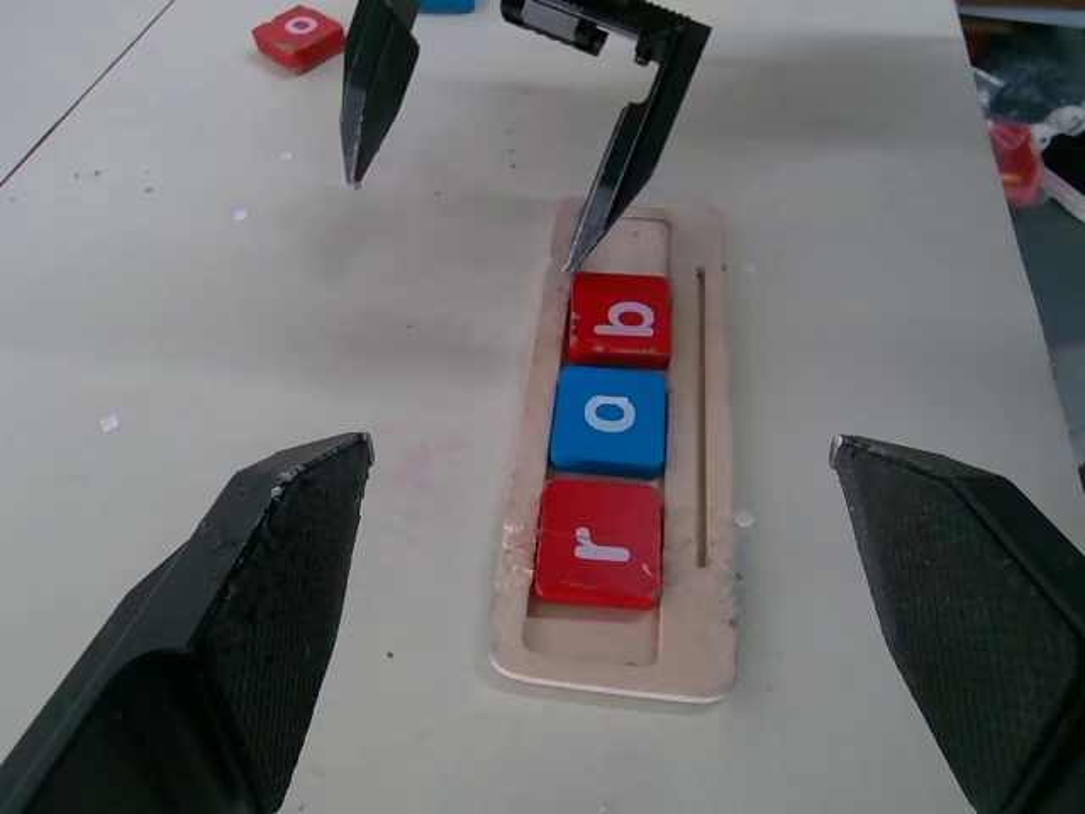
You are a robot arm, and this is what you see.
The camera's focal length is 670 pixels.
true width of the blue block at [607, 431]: 0.031 m
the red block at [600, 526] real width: 0.030 m
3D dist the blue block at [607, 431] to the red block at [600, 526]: 0.028 m
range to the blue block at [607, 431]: 0.187 m
